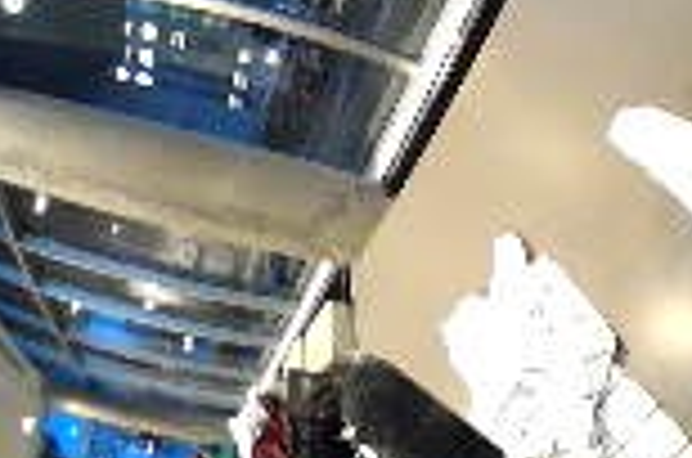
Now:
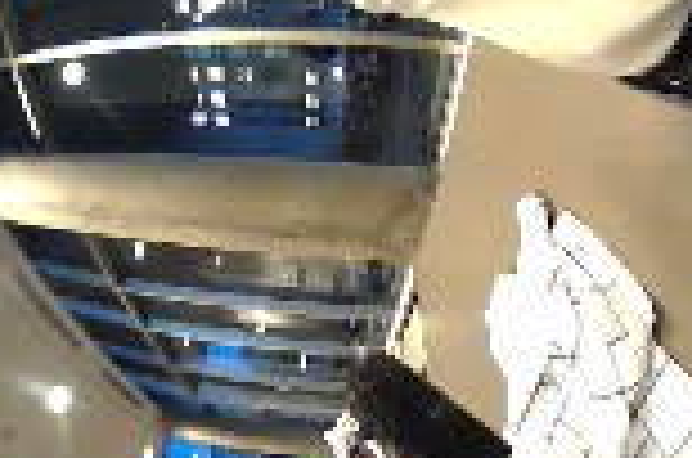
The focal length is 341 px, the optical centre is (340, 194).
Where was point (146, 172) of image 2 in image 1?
[74, 125]
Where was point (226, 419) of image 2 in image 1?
[108, 395]
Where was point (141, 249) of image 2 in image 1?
[43, 203]
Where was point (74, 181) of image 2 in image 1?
out of view
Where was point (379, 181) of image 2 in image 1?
[317, 180]
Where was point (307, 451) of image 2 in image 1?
[189, 434]
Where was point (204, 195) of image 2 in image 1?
[134, 161]
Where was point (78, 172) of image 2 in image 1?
[4, 110]
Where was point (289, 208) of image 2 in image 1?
[222, 191]
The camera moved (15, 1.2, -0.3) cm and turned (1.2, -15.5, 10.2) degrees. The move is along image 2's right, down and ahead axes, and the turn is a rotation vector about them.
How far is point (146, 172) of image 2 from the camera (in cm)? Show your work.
In image 1: (74, 125)
Lens distortion: too large to triangulate
Depth ≈ 189.7 cm
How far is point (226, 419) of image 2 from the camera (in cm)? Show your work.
In image 1: (108, 395)
Lens distortion: too large to triangulate
Depth ≈ 531.7 cm
